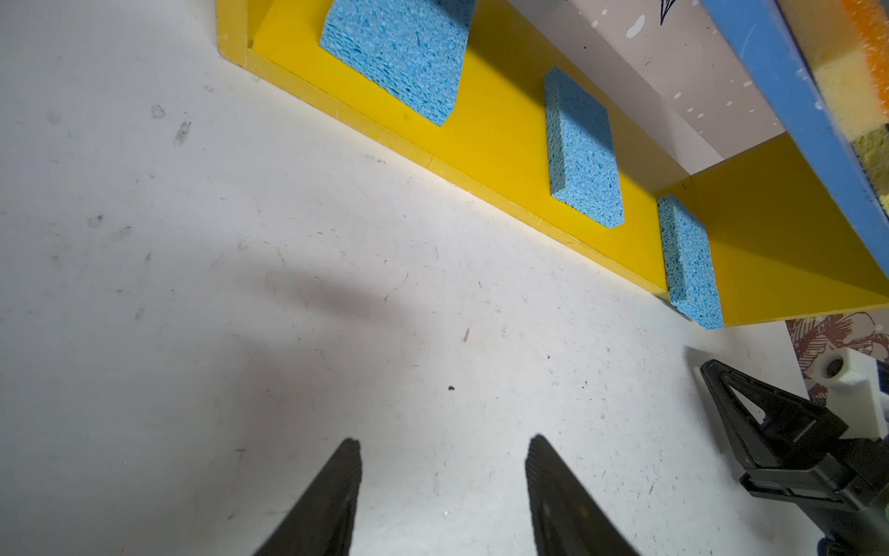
Which one is closer to the fingertips here, the blue sponge @ (399, 41) or the light-blue sponge @ (683, 234)?
A. the blue sponge
B. the light-blue sponge
A
